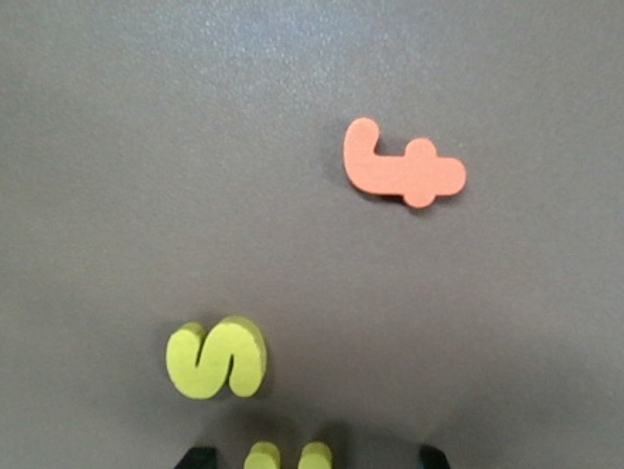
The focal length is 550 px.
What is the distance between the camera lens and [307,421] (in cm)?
14.9

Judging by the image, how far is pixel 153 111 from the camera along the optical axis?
14.8 centimetres

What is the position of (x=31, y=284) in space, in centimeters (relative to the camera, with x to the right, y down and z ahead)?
(-7.5, 1.4, 15.3)

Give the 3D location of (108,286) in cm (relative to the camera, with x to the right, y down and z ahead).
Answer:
(-5.5, 1.4, 15.1)

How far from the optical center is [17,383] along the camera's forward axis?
0.155 meters

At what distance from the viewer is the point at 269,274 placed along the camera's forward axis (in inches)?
5.81

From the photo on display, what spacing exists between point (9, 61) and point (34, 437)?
0.101 metres

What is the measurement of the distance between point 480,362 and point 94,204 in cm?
11.2

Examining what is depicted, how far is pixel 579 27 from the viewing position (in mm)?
138

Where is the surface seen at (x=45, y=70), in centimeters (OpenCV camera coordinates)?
(-6.8, -4.2, 15.0)

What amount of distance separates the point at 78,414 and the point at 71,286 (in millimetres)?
36

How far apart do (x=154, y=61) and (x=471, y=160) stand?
0.282 ft

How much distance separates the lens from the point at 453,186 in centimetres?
13.5

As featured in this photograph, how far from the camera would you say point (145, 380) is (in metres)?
0.152

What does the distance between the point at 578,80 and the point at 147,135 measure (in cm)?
11.3

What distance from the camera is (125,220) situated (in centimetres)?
15.0

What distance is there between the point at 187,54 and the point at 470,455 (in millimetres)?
131

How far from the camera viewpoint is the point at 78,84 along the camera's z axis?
5.88 inches
